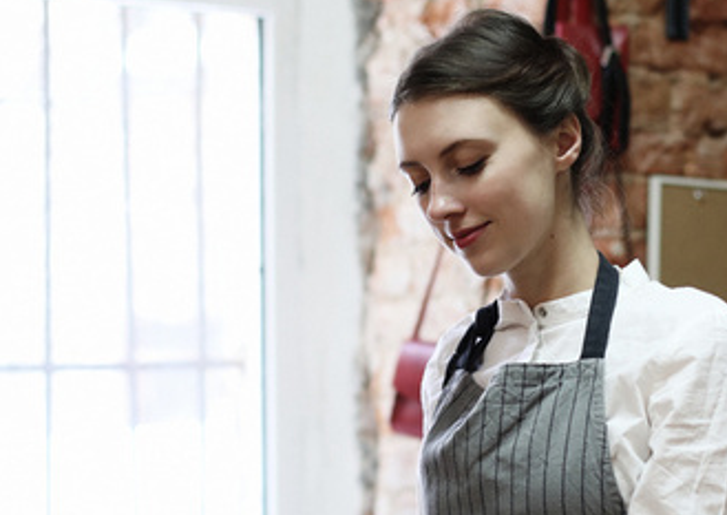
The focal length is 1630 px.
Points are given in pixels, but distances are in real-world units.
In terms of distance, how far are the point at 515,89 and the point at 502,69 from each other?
26mm

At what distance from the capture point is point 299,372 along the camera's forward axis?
3658 millimetres

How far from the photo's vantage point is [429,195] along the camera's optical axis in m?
1.84

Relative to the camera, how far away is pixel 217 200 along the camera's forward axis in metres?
3.59

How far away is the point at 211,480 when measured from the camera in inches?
140

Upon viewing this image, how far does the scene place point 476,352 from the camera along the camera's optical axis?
6.46ft

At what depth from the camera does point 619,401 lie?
1741 millimetres

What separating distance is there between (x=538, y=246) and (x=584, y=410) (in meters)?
0.21

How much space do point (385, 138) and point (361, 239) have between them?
0.78 feet

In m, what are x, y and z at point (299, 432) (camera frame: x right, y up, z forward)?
(-0.14, -0.39, 3.67)

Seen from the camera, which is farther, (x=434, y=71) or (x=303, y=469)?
(x=303, y=469)

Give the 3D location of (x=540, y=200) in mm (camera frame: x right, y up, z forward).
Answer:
(195, 63, 1822)

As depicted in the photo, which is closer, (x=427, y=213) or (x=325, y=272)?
(x=427, y=213)

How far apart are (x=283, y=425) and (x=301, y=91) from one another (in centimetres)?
75

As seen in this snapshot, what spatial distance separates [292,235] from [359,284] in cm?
19

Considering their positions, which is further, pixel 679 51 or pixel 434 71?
pixel 679 51

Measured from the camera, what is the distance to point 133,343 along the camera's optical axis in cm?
344

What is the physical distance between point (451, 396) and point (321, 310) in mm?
1741

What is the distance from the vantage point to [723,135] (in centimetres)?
340

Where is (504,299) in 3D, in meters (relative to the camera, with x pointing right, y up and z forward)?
(0.17, -0.05, 1.95)

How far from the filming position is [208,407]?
140 inches
